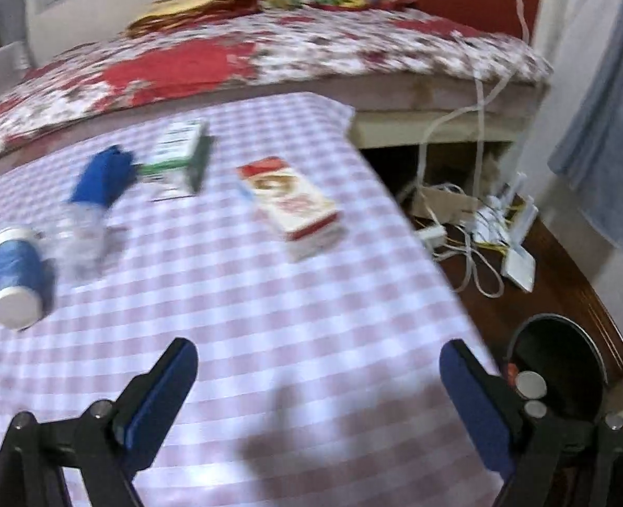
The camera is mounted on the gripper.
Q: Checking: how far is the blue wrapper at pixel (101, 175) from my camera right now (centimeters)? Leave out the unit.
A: 30.6
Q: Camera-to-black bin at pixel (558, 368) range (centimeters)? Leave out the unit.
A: 46.9
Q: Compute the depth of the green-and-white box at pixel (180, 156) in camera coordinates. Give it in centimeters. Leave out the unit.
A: 31.2
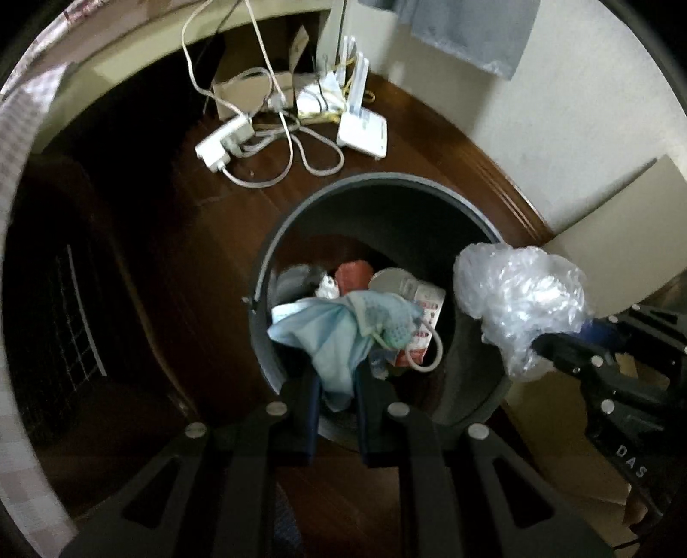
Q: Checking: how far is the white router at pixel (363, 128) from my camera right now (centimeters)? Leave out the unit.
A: 50.2
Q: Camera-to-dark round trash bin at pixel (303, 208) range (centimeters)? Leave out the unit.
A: 20.6
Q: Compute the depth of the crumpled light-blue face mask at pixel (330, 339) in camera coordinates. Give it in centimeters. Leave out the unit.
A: 10.6
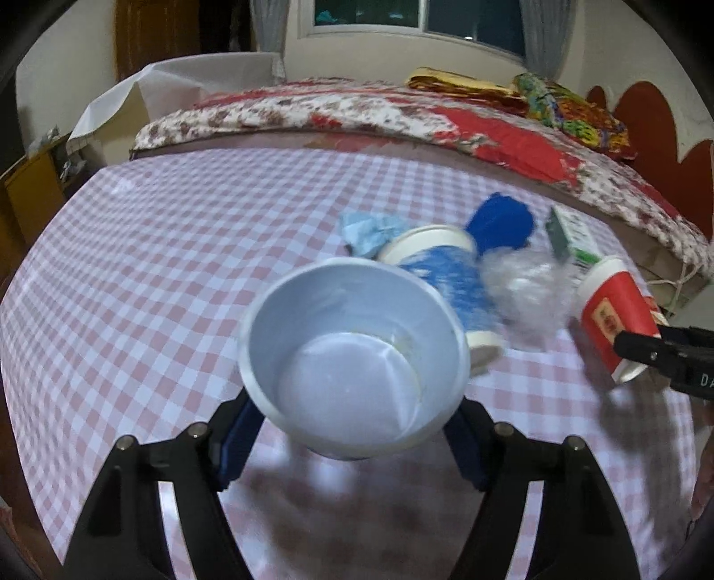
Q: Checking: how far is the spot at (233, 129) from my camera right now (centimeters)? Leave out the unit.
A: 45.0
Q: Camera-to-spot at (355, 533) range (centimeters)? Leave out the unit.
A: 10.5
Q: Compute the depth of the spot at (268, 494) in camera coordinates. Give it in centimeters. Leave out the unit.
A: 11.7
